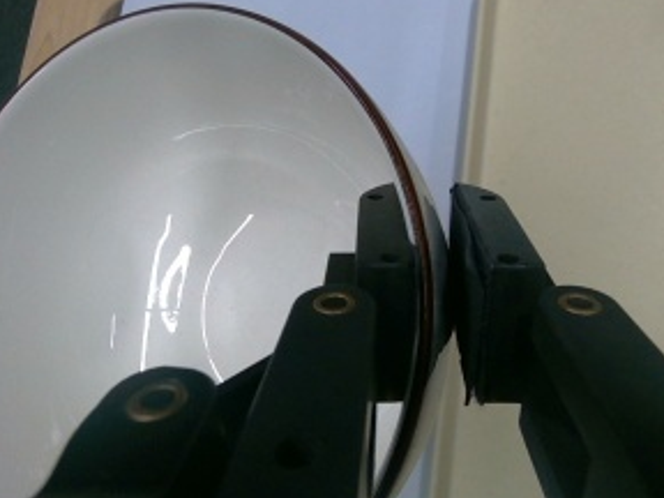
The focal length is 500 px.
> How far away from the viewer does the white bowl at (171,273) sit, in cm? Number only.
17.7
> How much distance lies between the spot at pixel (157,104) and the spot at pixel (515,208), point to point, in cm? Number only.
15.8
